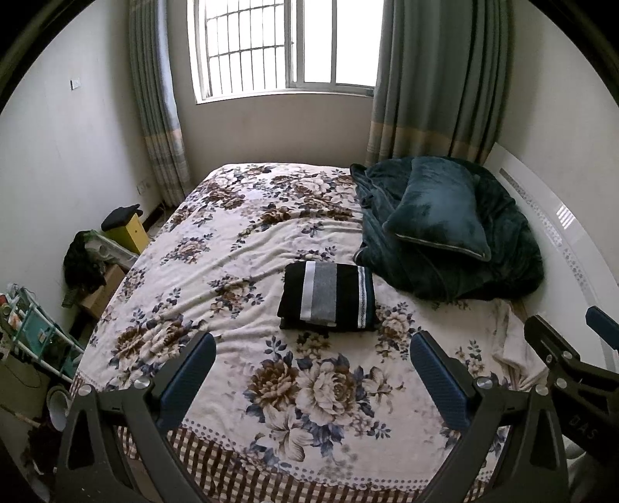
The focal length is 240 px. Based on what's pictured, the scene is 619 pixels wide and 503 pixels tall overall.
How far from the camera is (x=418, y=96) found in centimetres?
103.2

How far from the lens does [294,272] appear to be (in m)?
0.720

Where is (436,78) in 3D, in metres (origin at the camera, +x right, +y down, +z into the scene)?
(0.704, -1.043, 0.905)

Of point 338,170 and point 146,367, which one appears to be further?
point 338,170

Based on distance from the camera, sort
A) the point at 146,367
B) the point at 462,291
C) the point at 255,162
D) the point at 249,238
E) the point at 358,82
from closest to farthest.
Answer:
1. the point at 146,367
2. the point at 462,291
3. the point at 249,238
4. the point at 358,82
5. the point at 255,162

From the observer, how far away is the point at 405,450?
42.8cm

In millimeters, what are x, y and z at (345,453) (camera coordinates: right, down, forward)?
(80, 466, 431)

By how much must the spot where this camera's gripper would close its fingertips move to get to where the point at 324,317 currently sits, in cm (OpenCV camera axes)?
(3.2, 11.9, 50.8)

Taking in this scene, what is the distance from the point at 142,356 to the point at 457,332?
1.026 metres

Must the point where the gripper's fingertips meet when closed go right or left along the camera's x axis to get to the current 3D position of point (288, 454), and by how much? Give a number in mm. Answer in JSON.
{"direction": "left", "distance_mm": 59}

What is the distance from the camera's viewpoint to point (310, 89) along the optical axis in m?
1.254

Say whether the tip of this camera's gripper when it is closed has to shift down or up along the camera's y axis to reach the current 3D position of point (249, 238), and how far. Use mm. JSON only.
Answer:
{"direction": "up", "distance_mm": 127}

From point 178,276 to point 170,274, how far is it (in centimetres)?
4.2

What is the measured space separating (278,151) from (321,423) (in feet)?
5.202

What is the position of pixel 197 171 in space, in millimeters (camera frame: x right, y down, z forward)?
(-948, -743, 1683)

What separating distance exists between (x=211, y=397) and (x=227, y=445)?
14.1 centimetres

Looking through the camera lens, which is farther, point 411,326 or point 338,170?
point 338,170

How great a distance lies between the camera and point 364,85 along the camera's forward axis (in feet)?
3.866

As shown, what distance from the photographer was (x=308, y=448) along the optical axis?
1.442ft

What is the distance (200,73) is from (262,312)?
66.72 inches

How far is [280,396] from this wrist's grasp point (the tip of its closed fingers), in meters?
0.521

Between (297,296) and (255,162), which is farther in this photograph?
(255,162)

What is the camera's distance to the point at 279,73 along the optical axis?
4.060 ft

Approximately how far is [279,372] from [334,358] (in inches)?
6.34

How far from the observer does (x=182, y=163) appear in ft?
4.890

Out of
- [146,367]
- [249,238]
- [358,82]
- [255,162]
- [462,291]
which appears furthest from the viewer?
[255,162]

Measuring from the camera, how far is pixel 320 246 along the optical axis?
91.6 centimetres
